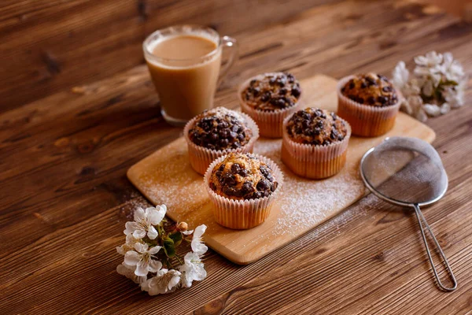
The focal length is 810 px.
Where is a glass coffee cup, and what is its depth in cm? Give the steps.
Location: (186, 68)
Endpoints: (175, 124), (196, 25)
Apparent size = sqrt((196 - 175)**2 + (124 - 25)**2) = 101 px
Physical size ~ 10.5 cm
Depth = focal length * physical size / apparent size = 810 * 10.5 / 101 = 84.2 cm
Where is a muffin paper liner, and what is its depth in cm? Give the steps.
Location: (242, 206)
Endpoints: (213, 212), (282, 186)
Apparent size = sqrt((282 - 213)**2 + (212 - 186)**2) = 74 px
Physical size ~ 6.3 cm
Depth = focal length * physical size / apparent size = 810 * 6.3 / 74 = 69.0 cm
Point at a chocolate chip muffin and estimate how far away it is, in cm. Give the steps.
Location: (242, 177)
Endpoints: (211, 175), (277, 182)
Apparent size = sqrt((277 - 211)**2 + (182 - 175)**2) = 66 px
Physical size ~ 5.8 cm
Depth = focal length * physical size / apparent size = 810 * 5.8 / 66 = 71.2 cm
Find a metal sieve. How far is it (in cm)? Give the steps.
Location: (409, 183)
Endpoints: (385, 138), (456, 287)
Apparent size = sqrt((456 - 385)**2 + (287 - 138)**2) = 165 px
Physical size ~ 15.3 cm
Depth = focal length * physical size / apparent size = 810 * 15.3 / 165 = 75.1 cm
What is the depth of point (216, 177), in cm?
71.3
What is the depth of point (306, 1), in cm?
109.7
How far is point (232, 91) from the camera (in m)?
0.916
